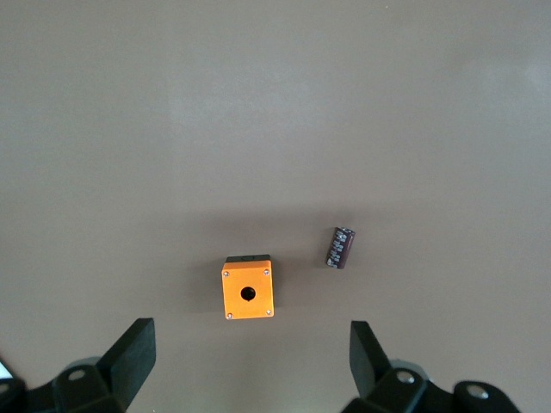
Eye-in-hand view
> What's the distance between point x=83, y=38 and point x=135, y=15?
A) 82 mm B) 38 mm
A
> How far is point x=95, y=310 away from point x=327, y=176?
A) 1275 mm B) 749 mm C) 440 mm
C
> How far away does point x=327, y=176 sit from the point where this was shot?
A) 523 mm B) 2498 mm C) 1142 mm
A
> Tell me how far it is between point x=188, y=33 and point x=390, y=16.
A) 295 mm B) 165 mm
A
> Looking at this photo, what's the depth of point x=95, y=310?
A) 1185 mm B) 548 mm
B
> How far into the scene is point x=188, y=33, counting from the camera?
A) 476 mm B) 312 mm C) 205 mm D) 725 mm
A
